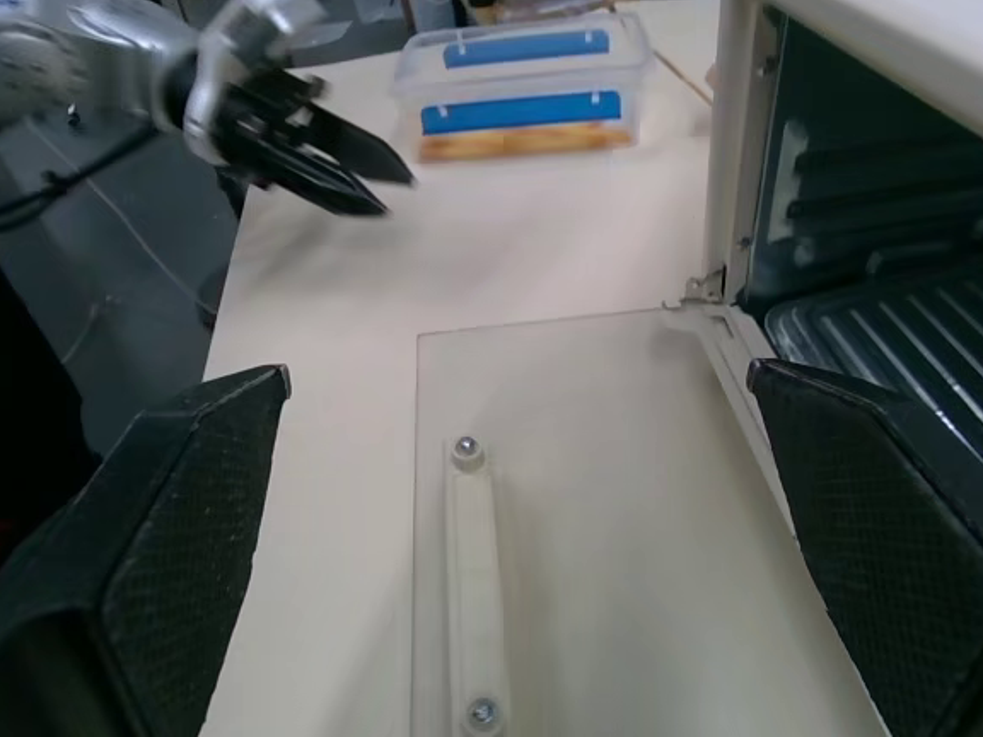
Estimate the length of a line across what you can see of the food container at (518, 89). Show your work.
True size ≈ 17.7 cm
Endpoints: (400, 103), (642, 76)
Size in pixels = √((642 − 400)² + (103 − 76)²) = 244 px
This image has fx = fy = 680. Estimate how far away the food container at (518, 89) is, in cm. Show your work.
Depth = focal length × true size / size in pixels = 680 × 17.7 / 244 = 49.3 cm
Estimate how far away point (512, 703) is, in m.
0.223
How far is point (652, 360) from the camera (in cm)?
33.5
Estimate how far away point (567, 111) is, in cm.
48.8
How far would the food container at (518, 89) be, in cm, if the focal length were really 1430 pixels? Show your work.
Depth = focal length × true size / size in pixels = 1430 × 17.7 / 244 = 103.7 cm
